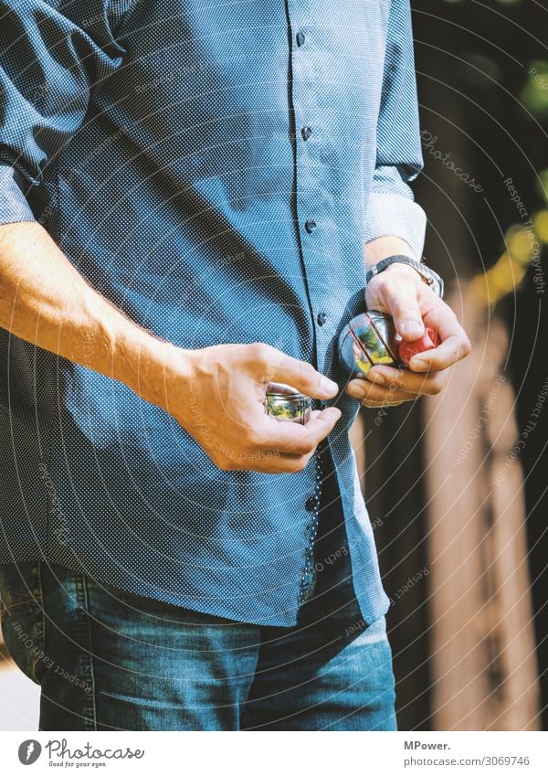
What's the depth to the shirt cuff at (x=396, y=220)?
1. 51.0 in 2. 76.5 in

1. 51.0 in

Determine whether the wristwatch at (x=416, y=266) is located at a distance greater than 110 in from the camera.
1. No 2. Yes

1. No

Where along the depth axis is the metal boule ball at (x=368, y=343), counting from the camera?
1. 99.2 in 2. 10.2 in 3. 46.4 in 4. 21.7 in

3. 46.4 in

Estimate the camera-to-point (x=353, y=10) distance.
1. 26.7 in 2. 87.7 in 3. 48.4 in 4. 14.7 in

3. 48.4 in

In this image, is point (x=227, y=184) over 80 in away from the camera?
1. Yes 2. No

2. No

